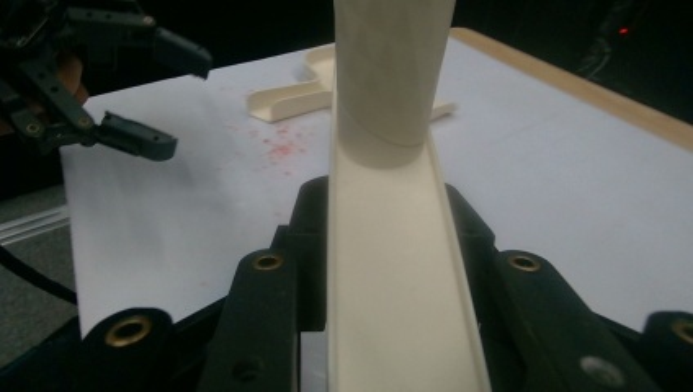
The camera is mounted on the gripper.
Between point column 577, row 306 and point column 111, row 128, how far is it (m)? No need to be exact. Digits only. 0.23
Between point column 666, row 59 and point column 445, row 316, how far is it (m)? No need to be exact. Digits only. 1.95
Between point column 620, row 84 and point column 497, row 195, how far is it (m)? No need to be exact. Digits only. 1.84
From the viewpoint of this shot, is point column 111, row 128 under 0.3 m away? yes
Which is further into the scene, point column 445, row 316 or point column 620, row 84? point column 620, row 84
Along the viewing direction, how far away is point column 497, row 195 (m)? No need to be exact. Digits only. 0.28
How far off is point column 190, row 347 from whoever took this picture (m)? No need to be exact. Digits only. 0.07
